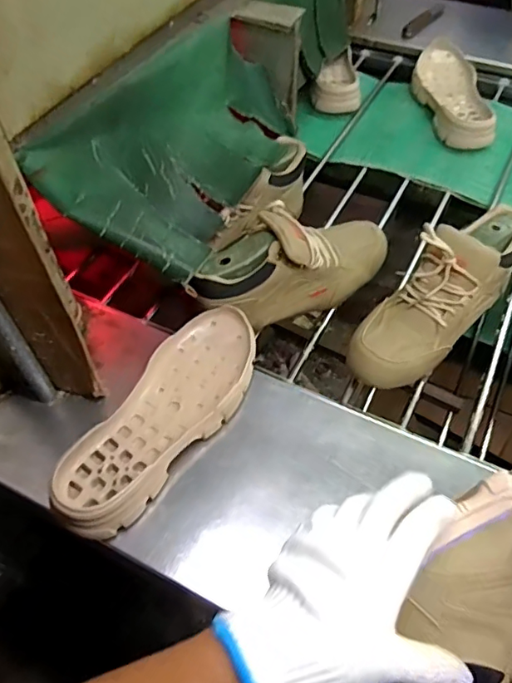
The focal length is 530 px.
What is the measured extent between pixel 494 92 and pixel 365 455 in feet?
2.719

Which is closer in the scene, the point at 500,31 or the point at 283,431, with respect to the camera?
the point at 283,431

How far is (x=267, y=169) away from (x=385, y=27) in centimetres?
64.6

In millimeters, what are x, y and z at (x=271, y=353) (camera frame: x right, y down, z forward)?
(27, 21, 921)

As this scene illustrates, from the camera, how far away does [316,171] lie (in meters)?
0.859

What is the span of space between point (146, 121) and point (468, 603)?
22.89 inches

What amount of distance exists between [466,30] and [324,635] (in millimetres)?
1216

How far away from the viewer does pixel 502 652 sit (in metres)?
0.374

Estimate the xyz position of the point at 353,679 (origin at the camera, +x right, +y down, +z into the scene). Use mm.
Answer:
(62, 216, 341)

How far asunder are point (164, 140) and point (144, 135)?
2.7 centimetres

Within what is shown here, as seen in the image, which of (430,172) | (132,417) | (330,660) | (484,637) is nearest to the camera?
(330,660)

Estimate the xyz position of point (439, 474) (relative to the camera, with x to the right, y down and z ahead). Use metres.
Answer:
(0.182, 0.132, 0.529)

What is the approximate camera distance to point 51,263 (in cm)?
54.9

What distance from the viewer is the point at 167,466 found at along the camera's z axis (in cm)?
52.2

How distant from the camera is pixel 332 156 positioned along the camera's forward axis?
0.877 m

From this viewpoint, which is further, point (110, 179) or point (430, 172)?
point (430, 172)

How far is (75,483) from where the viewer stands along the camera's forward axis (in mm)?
505

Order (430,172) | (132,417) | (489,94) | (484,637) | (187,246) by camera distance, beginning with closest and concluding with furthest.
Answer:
(484,637) < (132,417) < (187,246) < (430,172) < (489,94)

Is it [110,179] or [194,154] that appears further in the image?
[194,154]

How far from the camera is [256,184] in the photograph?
67.4 cm

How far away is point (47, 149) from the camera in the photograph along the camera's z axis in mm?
535

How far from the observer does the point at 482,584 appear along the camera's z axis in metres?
0.387

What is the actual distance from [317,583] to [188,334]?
12.81 inches
